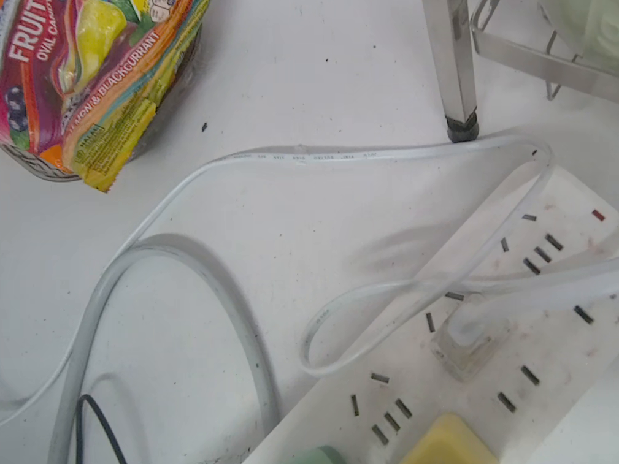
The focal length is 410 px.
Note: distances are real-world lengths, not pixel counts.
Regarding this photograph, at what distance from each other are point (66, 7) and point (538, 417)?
33.8 cm

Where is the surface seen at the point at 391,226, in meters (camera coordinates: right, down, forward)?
(0.044, -0.002, 0.211)

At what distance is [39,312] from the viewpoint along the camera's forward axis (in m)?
0.286

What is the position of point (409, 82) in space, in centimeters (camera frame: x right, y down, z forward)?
(5.8, -7.9, 23.1)

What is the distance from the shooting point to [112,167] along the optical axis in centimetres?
26.5

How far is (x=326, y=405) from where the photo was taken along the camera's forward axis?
0.181 metres

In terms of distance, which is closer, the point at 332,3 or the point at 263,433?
the point at 263,433

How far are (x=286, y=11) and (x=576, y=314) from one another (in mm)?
246

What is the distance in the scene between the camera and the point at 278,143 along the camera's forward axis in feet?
0.832

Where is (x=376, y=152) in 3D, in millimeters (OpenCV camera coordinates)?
(38, -40, 222)

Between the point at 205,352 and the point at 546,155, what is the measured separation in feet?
0.658

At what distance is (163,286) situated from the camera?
256mm

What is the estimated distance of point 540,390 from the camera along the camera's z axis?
149 mm

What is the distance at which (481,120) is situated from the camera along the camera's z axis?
206 mm

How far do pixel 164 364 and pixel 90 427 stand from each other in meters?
0.052

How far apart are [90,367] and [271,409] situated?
11.5cm

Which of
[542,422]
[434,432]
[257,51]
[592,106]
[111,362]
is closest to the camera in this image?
[434,432]

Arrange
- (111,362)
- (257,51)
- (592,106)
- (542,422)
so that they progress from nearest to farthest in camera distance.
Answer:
(542,422)
(592,106)
(111,362)
(257,51)

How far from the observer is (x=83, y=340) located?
266mm

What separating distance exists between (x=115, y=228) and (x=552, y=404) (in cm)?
26.1

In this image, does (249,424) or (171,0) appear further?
(171,0)

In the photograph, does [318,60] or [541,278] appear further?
[318,60]

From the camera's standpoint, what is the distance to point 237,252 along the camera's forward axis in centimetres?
24.3
